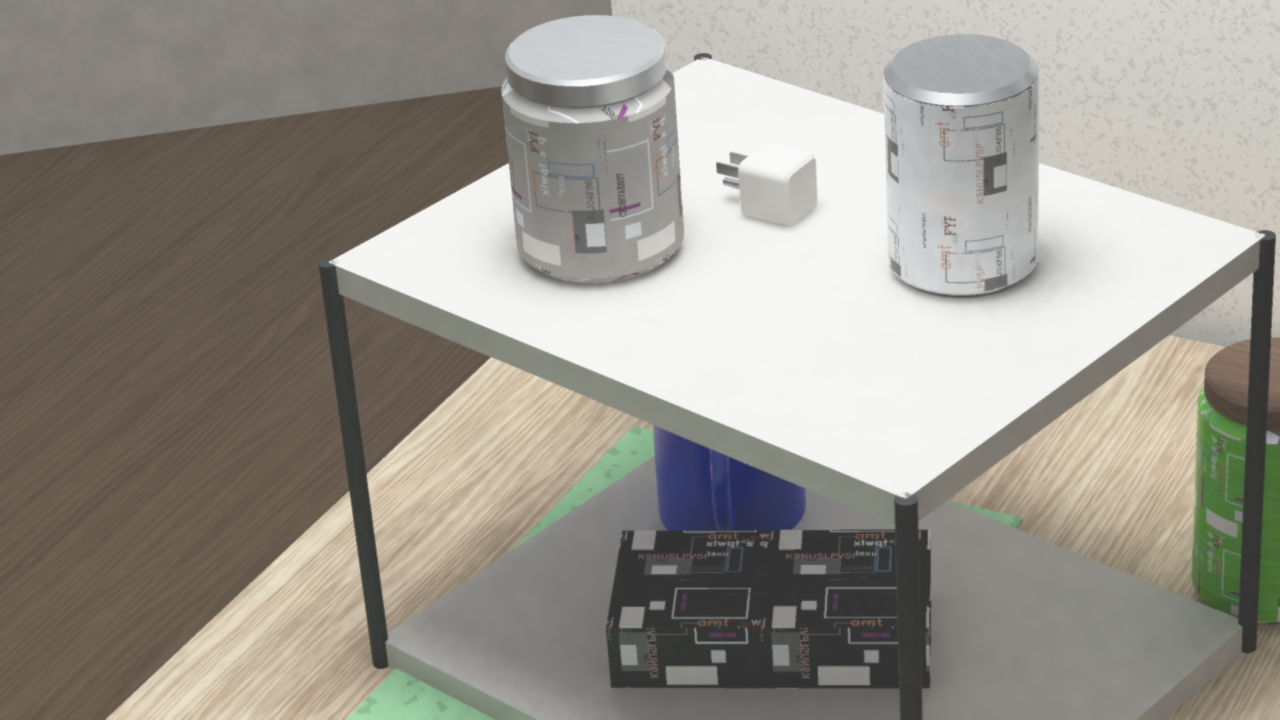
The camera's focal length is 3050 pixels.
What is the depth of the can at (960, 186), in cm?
147.3
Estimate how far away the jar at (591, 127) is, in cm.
153.1
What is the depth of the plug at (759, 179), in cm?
158.4
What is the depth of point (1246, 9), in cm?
181.7
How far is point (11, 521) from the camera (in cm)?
342.8
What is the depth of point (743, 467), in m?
1.701
